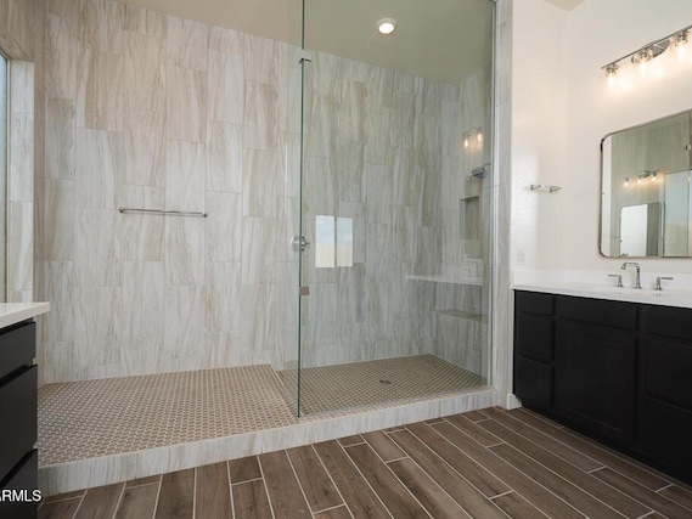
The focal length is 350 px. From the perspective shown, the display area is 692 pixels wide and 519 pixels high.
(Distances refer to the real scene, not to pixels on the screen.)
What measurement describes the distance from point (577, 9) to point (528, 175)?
1295 millimetres

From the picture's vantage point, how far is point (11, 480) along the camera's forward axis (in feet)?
3.33

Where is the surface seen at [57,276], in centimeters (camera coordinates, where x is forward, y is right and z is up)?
(238, -199, -12)

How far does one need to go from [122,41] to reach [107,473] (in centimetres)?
277

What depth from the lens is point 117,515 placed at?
4.43 feet

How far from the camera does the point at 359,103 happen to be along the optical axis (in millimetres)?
2478

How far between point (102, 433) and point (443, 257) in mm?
2376

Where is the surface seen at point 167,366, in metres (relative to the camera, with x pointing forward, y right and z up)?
(2.67, -1.38, -0.82)

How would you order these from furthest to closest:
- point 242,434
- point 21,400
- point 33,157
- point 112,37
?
point 112,37 → point 33,157 → point 242,434 → point 21,400

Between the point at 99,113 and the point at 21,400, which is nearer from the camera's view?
the point at 21,400

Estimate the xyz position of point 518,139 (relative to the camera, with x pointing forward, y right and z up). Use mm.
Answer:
(2437, 1193, 833)

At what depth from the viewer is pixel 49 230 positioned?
2354mm

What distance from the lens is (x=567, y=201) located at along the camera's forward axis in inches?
103

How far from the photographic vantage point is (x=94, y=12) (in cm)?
244

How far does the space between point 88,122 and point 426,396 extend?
3.01 metres

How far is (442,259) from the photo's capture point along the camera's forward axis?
2715 mm

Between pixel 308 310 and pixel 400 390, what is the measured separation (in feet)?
2.72

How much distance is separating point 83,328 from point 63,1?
7.45 ft

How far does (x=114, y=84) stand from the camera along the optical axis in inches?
98.2

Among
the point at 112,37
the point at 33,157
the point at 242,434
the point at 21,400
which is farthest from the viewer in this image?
the point at 112,37

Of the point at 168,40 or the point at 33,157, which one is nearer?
the point at 33,157

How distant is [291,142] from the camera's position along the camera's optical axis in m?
2.59

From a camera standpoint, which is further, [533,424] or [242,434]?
[533,424]
